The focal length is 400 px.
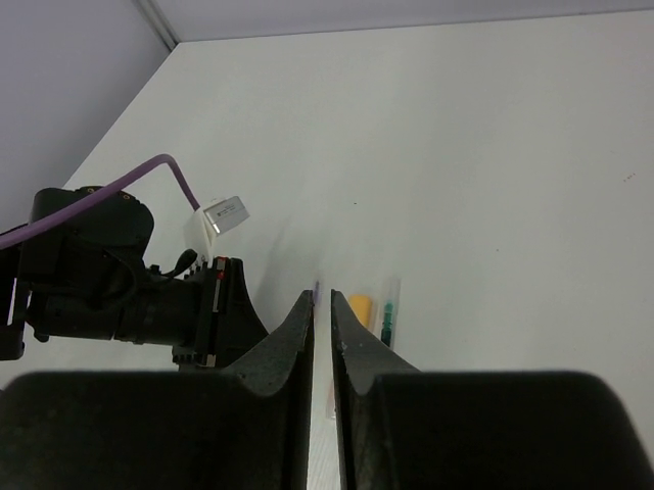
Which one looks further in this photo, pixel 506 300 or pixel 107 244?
pixel 506 300

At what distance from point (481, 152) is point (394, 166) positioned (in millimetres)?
101

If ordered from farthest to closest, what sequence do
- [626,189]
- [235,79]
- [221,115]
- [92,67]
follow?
[92,67]
[235,79]
[221,115]
[626,189]

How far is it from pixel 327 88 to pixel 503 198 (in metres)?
0.329

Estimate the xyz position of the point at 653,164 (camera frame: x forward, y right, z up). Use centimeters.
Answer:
(39.6, 32.8, 8.1)

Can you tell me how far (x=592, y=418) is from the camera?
0.032 m

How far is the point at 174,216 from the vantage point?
1.839ft

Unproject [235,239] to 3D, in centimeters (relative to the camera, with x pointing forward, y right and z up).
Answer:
(50.4, -11.3, 0.8)

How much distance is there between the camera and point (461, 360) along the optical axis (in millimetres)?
351

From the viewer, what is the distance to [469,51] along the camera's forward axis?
1.851ft

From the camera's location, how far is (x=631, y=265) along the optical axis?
351 millimetres

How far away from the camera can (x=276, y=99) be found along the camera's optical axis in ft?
2.089

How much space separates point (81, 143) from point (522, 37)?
2.562 ft

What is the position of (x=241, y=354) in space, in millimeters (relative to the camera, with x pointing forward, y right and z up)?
(90, -19, -24)

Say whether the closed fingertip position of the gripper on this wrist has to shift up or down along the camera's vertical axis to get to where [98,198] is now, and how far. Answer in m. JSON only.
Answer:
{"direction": "up", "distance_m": 0.051}

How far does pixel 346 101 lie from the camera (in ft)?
1.915

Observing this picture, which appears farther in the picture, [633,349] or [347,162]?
[347,162]

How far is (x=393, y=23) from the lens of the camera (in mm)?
655

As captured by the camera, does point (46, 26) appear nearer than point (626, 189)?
No

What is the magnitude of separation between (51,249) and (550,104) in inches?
20.57

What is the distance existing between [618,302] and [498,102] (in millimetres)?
281

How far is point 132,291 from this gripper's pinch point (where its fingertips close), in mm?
196

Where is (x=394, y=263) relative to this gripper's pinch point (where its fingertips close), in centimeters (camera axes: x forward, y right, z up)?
(27.1, 7.5, 0.2)

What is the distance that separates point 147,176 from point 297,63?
31.1 centimetres

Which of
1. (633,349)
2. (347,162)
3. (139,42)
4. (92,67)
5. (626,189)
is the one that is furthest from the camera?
(139,42)

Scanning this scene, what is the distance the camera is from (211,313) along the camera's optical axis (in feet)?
1.057

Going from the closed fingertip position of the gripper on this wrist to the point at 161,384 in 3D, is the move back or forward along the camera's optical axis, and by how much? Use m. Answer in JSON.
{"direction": "back", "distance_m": 0.111}
